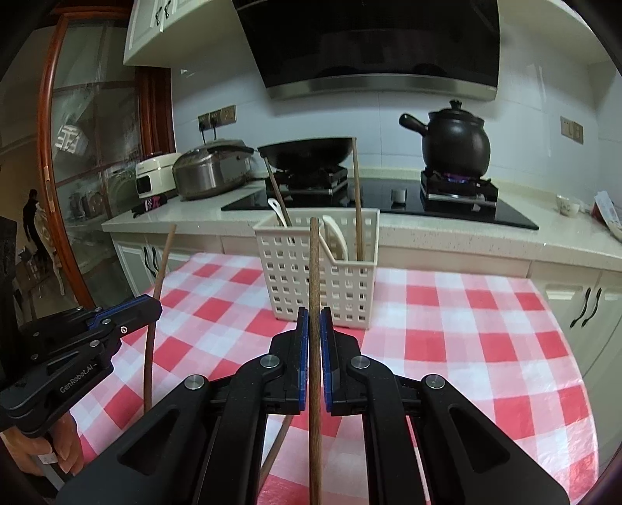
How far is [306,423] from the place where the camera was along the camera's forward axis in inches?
7.79

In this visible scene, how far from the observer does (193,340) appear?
12.28 inches

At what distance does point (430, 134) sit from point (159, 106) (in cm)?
146.8

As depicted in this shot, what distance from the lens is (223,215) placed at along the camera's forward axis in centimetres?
55.7

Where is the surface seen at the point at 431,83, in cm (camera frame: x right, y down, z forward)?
(42.4, -62.1, 61.3)

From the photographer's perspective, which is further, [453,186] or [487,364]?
[453,186]

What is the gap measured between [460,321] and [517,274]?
0.22 metres

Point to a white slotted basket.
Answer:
(303, 272)

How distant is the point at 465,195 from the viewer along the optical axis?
1.731 feet

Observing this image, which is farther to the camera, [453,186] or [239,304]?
[453,186]

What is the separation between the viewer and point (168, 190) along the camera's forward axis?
96.7 cm

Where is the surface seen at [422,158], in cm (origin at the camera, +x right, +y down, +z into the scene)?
(44.1, -39.6, 83.6)

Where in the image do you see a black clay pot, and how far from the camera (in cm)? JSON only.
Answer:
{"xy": [455, 144], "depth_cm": 48.1}

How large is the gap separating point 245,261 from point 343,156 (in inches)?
15.96

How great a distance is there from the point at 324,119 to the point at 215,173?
494mm

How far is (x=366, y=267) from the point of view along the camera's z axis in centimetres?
26.9

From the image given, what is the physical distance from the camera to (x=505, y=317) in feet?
0.93

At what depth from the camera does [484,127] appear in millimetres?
675

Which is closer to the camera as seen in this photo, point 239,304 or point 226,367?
point 226,367
